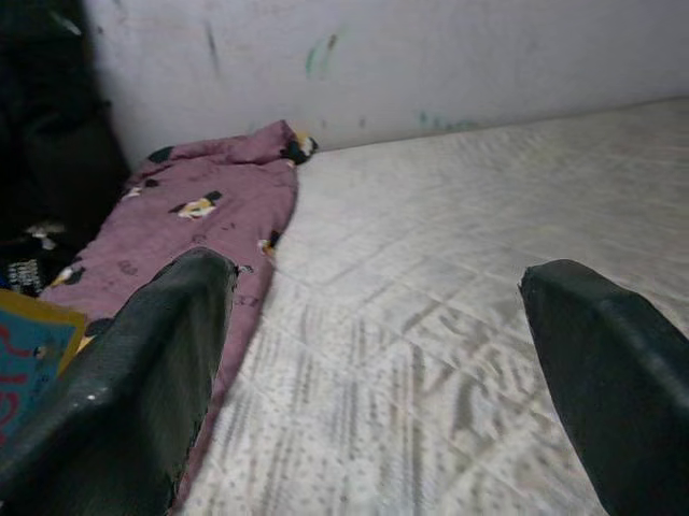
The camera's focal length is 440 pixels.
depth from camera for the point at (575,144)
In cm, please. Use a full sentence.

Measured from the camera, the point at (575,144) is 111.1 cm away.

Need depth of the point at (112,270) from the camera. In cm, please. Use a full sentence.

The point at (112,270) has a depth from the camera of 91.3 cm.

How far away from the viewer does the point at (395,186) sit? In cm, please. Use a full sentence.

Seen from the camera, the point at (395,186) lies at a depth of 107.6 cm.

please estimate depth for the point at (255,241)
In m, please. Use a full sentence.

The point at (255,241) is at a depth of 0.898 m.

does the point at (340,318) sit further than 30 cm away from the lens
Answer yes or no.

Yes

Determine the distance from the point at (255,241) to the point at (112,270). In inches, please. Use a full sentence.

A straight line from the point at (255,241) to the point at (112,270) would be 12.1 in long.

